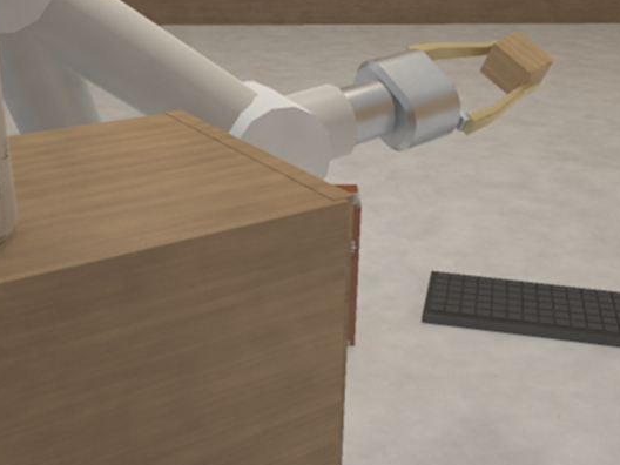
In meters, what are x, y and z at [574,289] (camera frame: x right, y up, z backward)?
(0.349, -0.075, -1.096)

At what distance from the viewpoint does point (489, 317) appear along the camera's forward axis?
102.4cm

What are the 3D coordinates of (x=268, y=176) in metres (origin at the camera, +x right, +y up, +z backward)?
(-0.019, 0.026, -0.381)

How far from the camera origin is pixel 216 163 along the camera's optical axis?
1.301 feet

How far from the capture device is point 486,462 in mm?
792

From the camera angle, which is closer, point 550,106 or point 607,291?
point 607,291

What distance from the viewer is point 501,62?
0.768 metres

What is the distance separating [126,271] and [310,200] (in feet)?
0.293

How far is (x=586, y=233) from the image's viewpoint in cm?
131.7

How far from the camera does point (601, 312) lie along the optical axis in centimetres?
103.7

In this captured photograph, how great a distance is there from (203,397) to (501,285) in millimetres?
813

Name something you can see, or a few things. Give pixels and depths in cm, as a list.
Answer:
- block (516,62): 75.7 cm
- keyboard (554,311): 103.8 cm

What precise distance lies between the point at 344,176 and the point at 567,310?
60.0 centimetres

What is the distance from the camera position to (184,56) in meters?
0.595

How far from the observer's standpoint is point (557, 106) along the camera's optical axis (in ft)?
6.766

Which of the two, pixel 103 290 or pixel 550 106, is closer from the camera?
pixel 103 290

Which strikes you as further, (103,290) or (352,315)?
(352,315)

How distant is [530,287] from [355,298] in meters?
0.278
